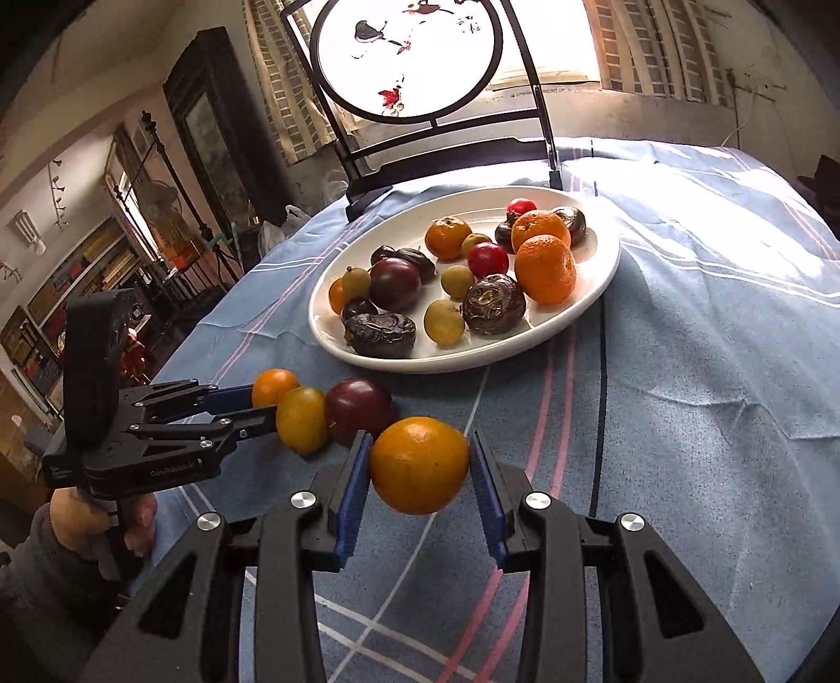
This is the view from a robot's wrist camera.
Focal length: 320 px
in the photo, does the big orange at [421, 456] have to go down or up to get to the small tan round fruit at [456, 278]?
up
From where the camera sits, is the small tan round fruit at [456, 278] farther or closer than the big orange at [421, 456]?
farther
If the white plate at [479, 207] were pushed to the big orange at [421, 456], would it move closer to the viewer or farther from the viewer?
closer
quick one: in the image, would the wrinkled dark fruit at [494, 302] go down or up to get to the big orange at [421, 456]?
down
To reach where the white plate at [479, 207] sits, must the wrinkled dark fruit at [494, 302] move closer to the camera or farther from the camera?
farther
